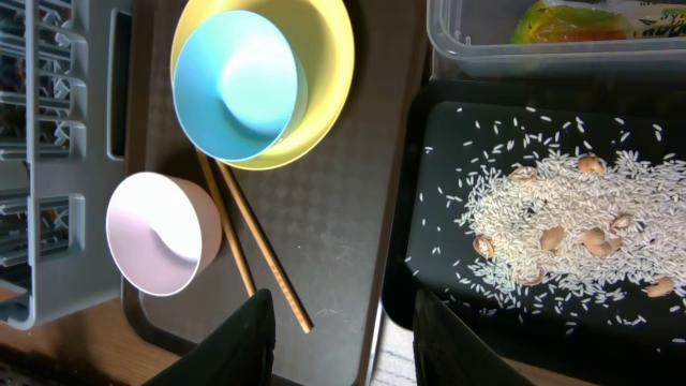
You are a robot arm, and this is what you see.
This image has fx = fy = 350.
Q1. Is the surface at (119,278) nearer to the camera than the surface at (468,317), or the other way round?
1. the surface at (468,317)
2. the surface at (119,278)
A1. 1

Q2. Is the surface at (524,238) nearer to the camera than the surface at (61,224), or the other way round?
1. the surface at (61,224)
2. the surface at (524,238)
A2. 2

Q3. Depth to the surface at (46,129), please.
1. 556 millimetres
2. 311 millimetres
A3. 2

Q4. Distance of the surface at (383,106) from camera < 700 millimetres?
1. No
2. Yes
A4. 2

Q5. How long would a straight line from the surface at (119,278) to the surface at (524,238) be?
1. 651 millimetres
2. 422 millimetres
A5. 2

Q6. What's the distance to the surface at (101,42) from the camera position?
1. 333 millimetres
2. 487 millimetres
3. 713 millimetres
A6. 1

